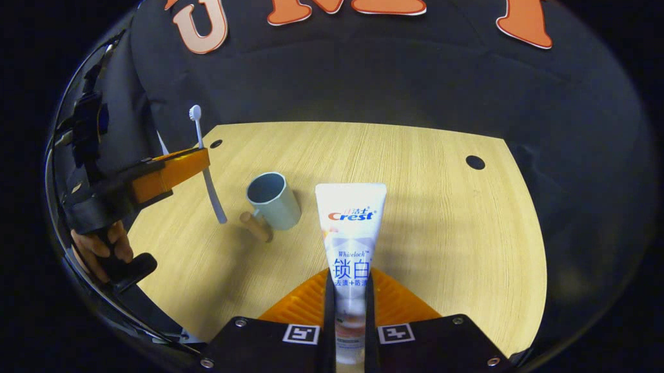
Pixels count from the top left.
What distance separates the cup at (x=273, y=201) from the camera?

0.303 meters

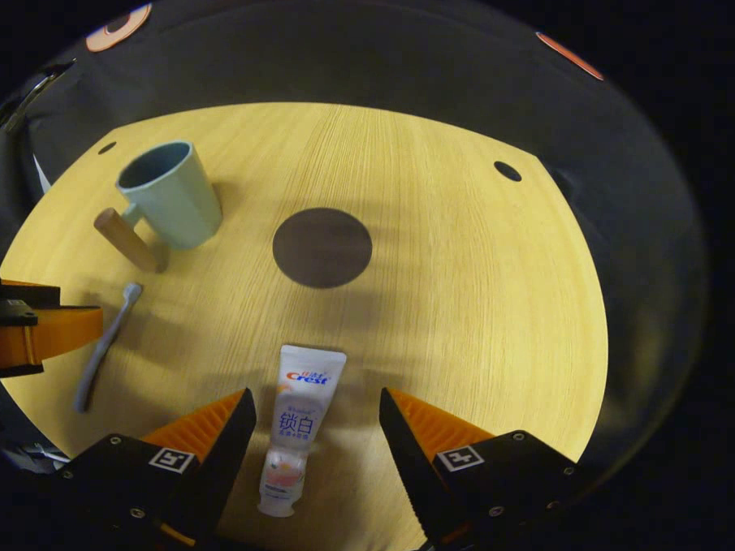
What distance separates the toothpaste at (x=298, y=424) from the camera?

0.134 meters

